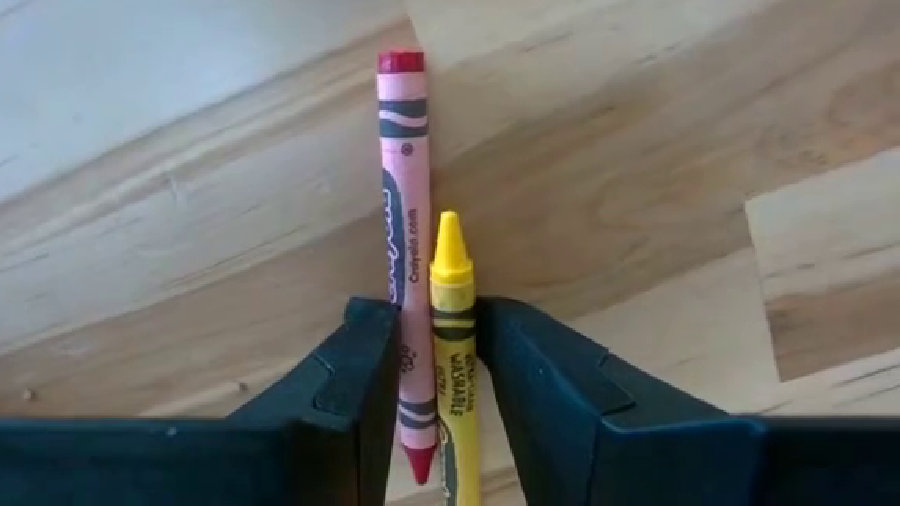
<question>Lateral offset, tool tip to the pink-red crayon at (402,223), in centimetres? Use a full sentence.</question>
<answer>The arm's lateral step to align the jaws with the pink-red crayon at (402,223) is 1.0 centimetres left.</answer>
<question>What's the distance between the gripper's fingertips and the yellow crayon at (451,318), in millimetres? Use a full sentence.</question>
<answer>The yellow crayon at (451,318) sits 17 millimetres from the gripper's fingertips.</answer>
